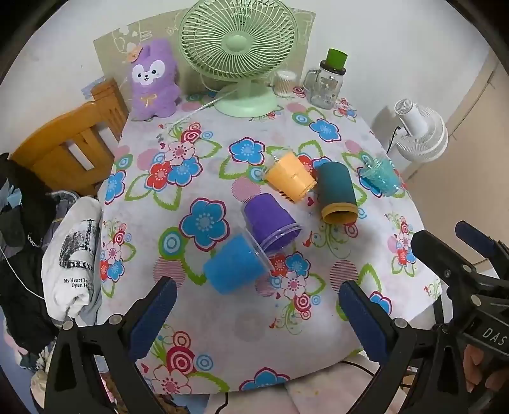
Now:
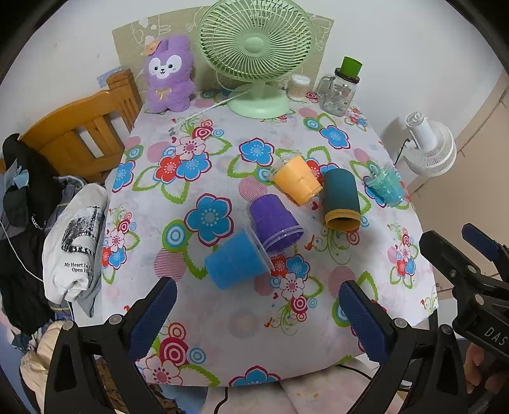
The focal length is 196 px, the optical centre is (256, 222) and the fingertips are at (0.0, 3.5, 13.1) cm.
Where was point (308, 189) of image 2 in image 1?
[302, 185]
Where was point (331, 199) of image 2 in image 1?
[327, 194]
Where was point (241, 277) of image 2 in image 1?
[241, 280]
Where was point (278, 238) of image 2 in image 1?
[276, 237]
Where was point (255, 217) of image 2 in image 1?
[251, 218]
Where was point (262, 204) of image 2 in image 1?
[256, 204]
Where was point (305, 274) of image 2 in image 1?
[306, 271]
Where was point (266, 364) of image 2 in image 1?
[274, 365]
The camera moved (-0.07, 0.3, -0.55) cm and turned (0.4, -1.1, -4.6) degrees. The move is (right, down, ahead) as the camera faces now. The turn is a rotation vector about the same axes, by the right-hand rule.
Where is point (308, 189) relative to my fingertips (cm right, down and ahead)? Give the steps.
Same point in image 1: (302, 185)
Lens distortion: small
Corrected for the turn = (302, 185) rotated by (-0.4, 1.1, 4.6) degrees = (309, 190)
Disparity in x = 309 - 308 = 1 px, too small to triangulate
Depth ~ 31.3 cm
Right of the camera ~ 8.7 cm
Down from the camera ~ -5.4 cm
Offset = (right, down, depth) - fingertips = (8.7, -5.4, 31.3) - (0.0, 3.5, 13.1) = (8.7, -8.9, 18.2) cm
Is that point where the fingertips would close? no
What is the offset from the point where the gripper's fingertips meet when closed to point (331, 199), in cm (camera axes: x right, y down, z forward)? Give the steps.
Same point in image 1: (327, 194)
Lens distortion: small
Corrected for the turn = (327, 194) rotated by (-0.4, 1.1, 4.6) degrees = (333, 201)
Disparity in x = 333 - 331 = 2 px, too small to triangulate
Depth ~ 31.7 cm
Right of the camera ~ 13.0 cm
Down from the camera ~ -3.8 cm
Offset = (right, down, depth) - fingertips = (13.0, -3.8, 31.7) - (0.0, 3.5, 13.1) = (13.0, -7.3, 18.6) cm
Is that point where the fingertips would close? no
